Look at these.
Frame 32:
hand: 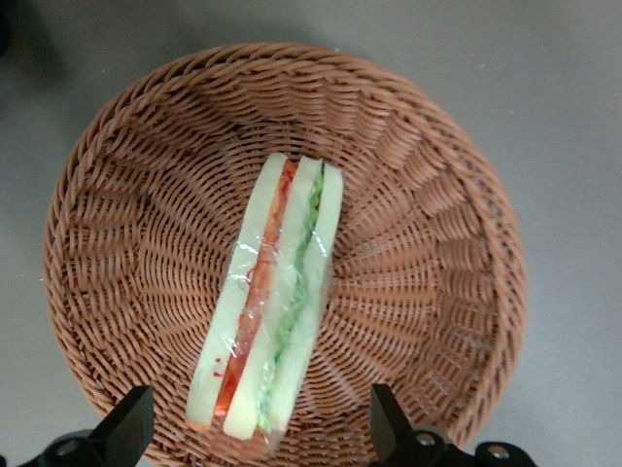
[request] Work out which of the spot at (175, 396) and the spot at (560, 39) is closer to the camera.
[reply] the spot at (560, 39)
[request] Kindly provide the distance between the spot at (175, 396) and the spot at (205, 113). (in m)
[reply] ~0.195 m
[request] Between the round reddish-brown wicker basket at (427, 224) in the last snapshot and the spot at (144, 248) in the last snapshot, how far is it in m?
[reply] ~0.189 m
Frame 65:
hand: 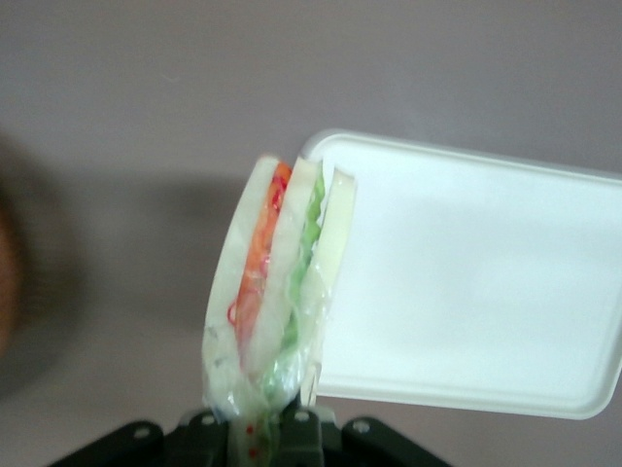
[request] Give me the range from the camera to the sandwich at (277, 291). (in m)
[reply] ~0.136 m
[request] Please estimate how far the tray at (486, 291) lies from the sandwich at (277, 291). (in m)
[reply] ~0.327 m
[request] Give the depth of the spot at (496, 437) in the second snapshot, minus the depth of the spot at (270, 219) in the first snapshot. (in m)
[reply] 0.231 m
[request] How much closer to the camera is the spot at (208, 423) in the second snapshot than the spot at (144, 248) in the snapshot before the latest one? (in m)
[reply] 0.148 m
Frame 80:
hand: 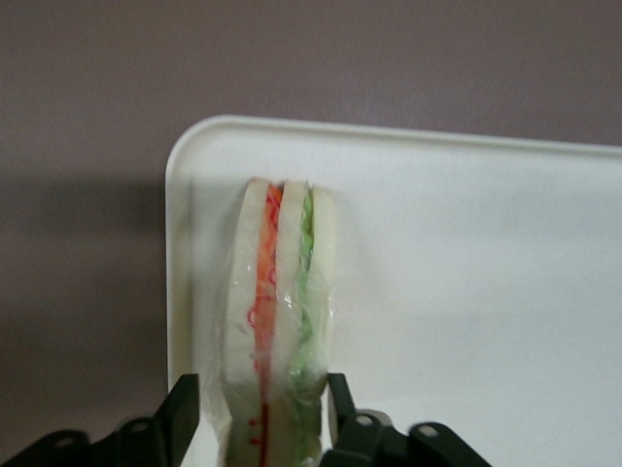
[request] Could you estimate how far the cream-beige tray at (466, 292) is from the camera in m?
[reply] ~0.241 m
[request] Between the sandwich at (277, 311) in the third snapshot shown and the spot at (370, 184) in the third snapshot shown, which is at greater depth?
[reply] the spot at (370, 184) in the third snapshot shown
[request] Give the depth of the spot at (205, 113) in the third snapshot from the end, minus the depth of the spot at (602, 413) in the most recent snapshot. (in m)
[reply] -0.050 m
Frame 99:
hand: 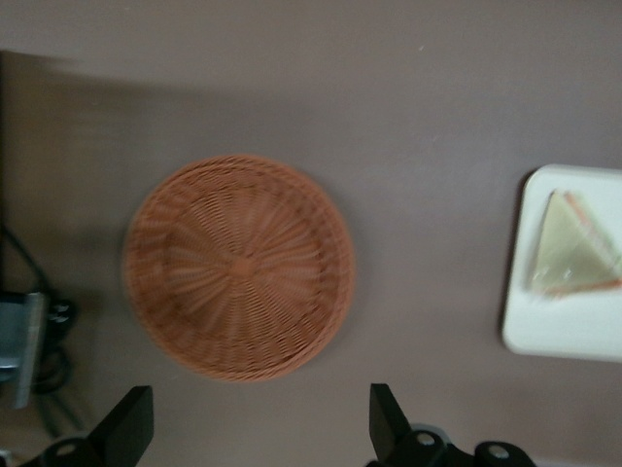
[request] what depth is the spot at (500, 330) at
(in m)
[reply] ~0.543 m
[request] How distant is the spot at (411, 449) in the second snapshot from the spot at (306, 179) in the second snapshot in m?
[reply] ~0.104 m
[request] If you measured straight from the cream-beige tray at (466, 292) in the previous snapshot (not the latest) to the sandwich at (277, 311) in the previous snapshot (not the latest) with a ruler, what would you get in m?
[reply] ~0.149 m
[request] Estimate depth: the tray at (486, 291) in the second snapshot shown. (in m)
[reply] ~0.396 m
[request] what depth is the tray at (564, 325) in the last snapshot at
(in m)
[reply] ~0.543 m
